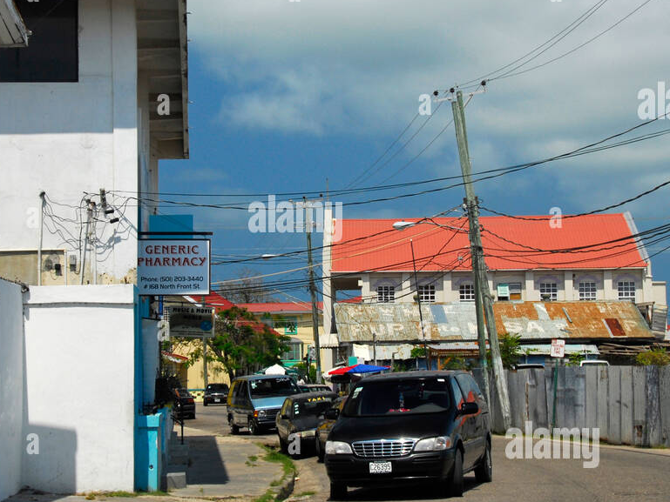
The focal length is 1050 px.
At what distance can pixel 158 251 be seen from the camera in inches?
667

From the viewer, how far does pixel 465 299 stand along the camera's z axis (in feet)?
227

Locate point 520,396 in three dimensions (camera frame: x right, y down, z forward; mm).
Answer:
(6013, 4724, 34155)

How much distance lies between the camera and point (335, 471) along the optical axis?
1495 centimetres

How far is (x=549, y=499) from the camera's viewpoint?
13.9 metres

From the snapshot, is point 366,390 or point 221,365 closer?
point 366,390

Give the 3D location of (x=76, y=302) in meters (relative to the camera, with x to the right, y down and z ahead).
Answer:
(-3.78, 0.75, 15.14)

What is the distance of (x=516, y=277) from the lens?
7006cm

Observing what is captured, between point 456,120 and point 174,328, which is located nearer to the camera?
point 174,328

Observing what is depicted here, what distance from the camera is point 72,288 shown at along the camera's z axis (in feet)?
49.7

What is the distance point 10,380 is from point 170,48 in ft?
26.0

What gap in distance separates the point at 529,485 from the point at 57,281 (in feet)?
26.5

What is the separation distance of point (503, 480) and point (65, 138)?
9.02 meters

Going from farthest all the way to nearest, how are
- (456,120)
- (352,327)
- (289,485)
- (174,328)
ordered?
(352,327), (456,120), (174,328), (289,485)

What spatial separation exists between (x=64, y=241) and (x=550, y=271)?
5682cm

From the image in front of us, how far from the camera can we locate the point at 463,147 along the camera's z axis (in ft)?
105

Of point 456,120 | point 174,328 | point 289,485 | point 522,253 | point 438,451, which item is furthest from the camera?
point 522,253

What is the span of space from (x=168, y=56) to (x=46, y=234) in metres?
5.15

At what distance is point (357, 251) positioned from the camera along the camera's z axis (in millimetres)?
69922

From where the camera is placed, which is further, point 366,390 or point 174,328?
point 174,328

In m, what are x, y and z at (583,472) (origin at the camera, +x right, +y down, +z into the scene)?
(4.24, 3.80, 18.02)

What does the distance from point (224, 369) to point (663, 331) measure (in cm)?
2995

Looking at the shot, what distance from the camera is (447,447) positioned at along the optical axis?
1436 cm
